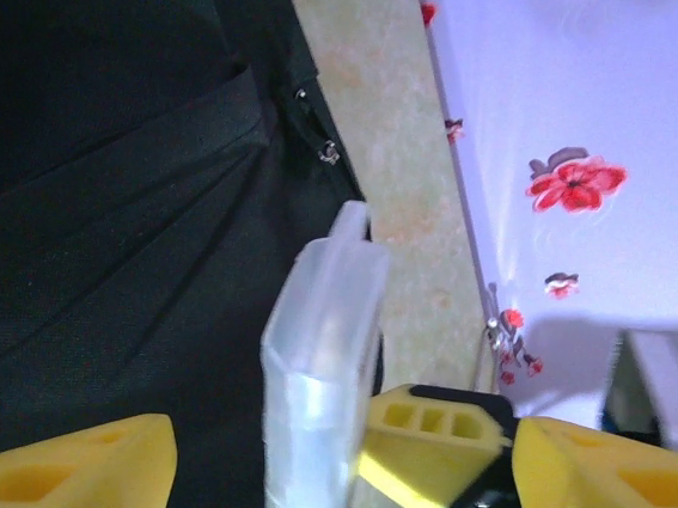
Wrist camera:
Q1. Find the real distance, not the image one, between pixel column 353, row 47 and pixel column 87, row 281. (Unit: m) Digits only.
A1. 0.387

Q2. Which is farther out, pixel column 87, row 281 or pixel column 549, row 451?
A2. pixel column 87, row 281

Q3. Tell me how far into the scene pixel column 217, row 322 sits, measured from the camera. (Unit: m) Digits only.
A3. 0.228

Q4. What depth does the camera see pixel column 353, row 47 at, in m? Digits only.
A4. 0.479

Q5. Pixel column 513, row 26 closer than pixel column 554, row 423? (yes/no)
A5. no

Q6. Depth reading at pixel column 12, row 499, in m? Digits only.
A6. 0.068

